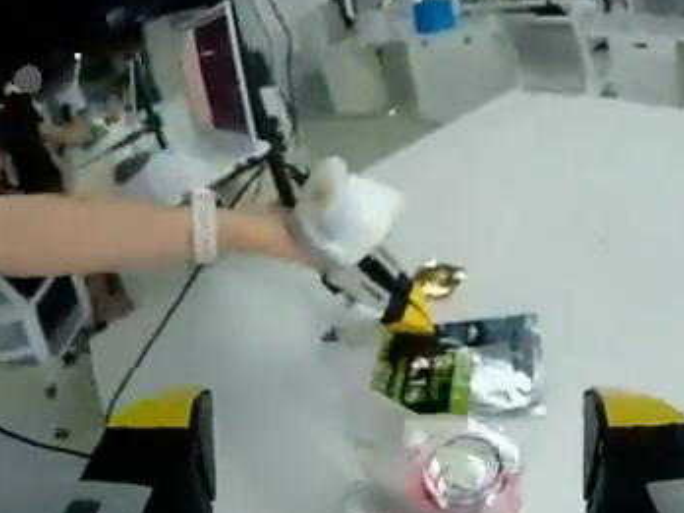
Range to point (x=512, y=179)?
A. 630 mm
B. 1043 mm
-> A
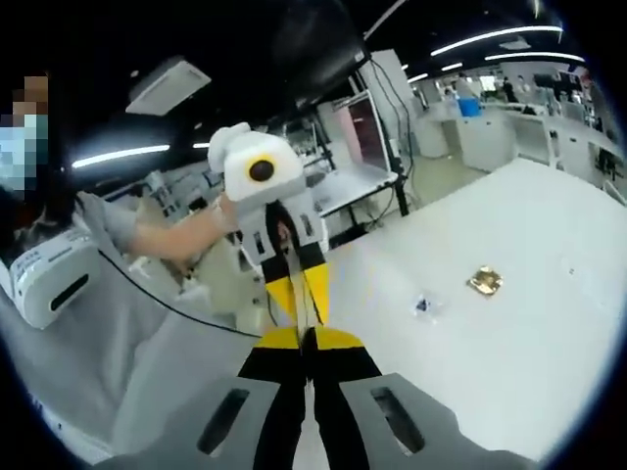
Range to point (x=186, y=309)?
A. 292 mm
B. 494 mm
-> A
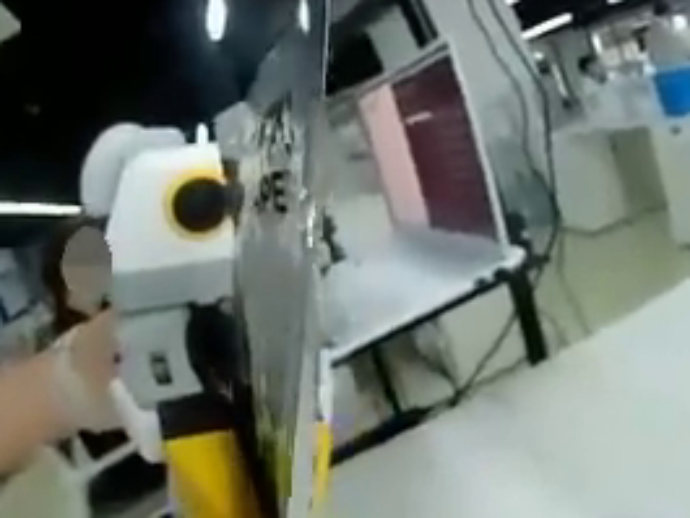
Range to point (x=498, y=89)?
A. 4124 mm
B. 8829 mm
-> A
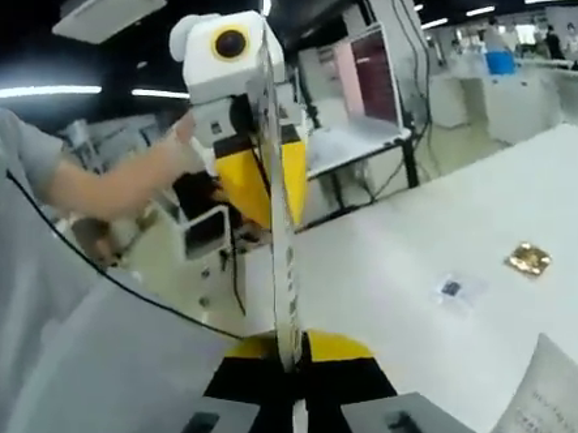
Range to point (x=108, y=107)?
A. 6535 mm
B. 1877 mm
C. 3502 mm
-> C
